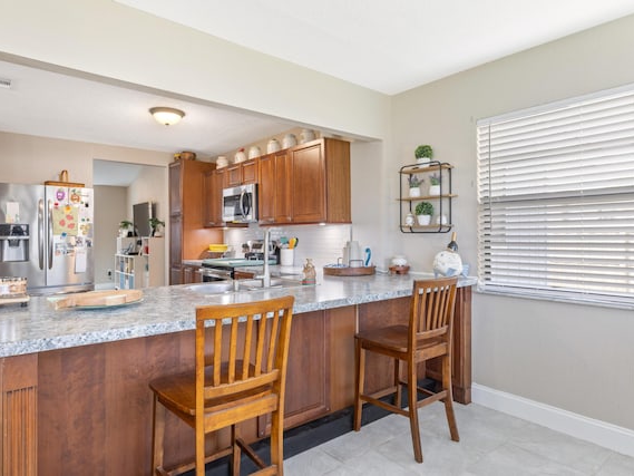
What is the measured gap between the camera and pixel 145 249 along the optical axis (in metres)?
5.95

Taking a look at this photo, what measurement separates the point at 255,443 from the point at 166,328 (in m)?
0.94

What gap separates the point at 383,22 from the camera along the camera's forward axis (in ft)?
7.83

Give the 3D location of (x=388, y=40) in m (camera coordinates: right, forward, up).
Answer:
(0.46, 2.60, 1.27)

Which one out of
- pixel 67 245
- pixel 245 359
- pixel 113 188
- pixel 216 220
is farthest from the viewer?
pixel 113 188

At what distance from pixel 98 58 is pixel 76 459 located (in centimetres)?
184

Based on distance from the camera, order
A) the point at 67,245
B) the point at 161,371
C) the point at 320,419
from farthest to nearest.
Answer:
the point at 67,245 > the point at 320,419 > the point at 161,371

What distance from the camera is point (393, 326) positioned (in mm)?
2721

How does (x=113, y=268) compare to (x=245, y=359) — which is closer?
(x=245, y=359)

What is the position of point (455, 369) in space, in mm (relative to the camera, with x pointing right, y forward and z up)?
(1039, 3025, -989)

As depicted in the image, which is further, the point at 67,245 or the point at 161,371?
the point at 67,245

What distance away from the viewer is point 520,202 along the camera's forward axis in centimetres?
275

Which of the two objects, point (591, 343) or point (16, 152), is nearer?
point (591, 343)

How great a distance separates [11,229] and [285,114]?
10.8ft

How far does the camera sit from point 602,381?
2.40m

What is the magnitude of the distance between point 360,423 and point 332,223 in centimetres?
177

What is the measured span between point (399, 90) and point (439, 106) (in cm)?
42

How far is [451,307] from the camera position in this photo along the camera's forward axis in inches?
94.5

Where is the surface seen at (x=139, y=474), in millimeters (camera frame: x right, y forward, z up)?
(-783, 1776, -1044)

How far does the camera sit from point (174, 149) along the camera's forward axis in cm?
559

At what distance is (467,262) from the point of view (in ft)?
9.98

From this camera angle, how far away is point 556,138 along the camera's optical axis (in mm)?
2590

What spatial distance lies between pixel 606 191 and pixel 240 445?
8.04 feet
